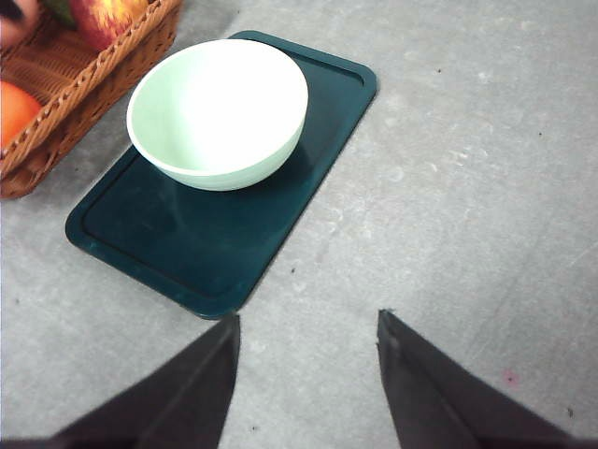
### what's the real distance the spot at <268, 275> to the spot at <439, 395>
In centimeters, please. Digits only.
23.7

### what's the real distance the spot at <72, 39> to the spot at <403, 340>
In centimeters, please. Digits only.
47.6

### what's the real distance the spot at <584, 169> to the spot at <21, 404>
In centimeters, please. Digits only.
44.1

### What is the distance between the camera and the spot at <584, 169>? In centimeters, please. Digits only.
33.6

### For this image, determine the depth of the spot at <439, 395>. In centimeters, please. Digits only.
8.0

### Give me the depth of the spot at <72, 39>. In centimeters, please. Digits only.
43.5

